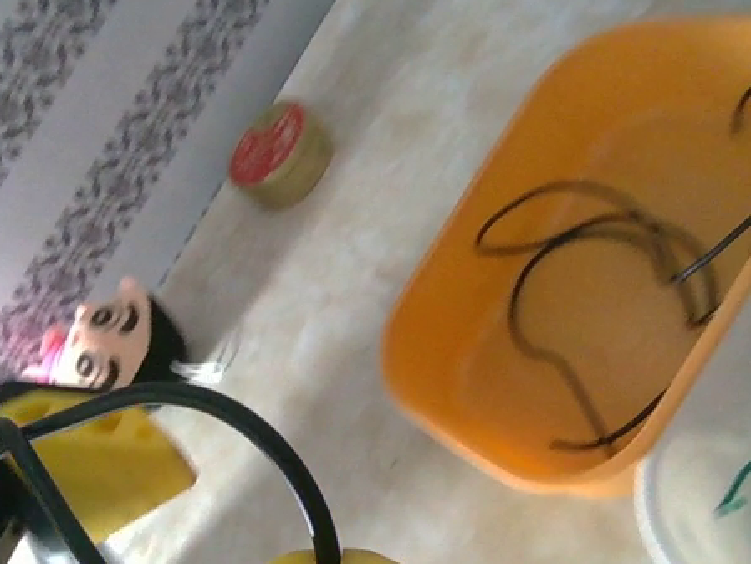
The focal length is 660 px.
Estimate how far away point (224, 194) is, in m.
0.685
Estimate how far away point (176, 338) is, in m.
0.585
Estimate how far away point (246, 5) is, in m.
0.720
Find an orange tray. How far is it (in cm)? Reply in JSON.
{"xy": [633, 111], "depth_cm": 38.3}
